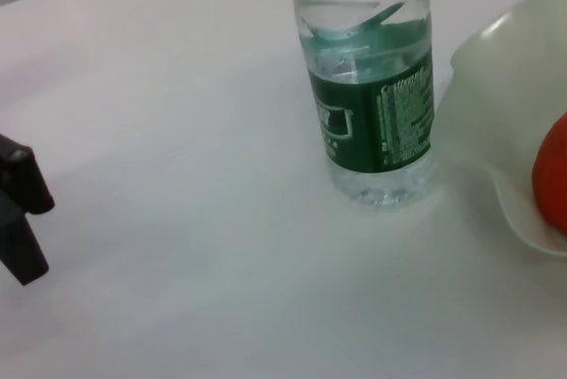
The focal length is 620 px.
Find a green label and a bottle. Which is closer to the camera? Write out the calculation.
Green label: pixel (377, 124), depth ≈ 28.6 cm
Bottle: pixel (365, 36), depth ≈ 25.9 cm
Depths: 25.9 < 28.6
Closer: bottle
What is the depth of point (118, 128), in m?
0.426
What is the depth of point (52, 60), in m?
0.513
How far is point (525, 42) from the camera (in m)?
0.343
